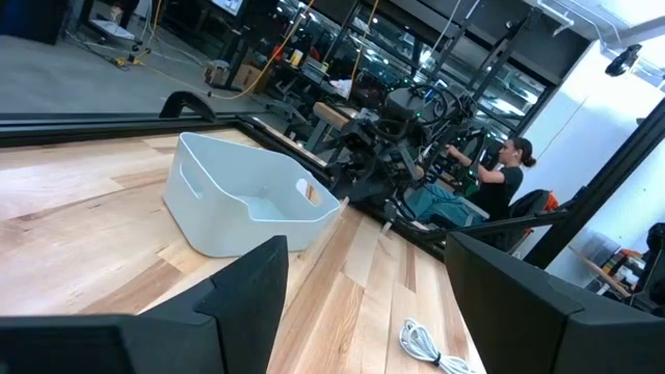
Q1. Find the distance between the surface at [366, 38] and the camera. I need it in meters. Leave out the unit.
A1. 4.322

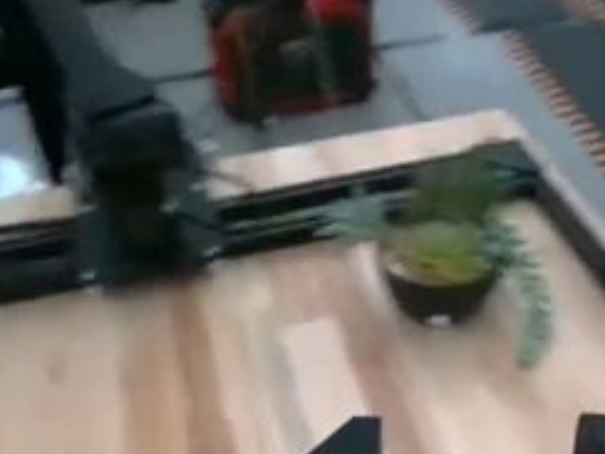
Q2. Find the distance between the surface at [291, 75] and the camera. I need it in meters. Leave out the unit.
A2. 2.513

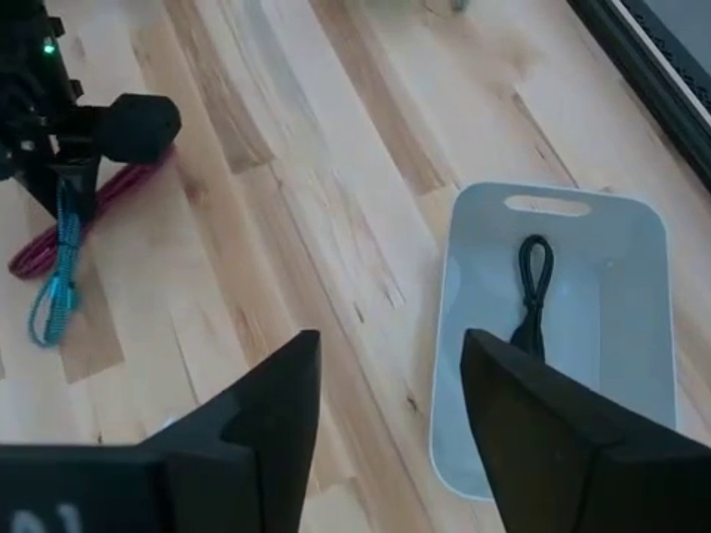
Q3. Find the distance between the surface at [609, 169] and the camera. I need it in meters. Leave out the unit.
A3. 0.411

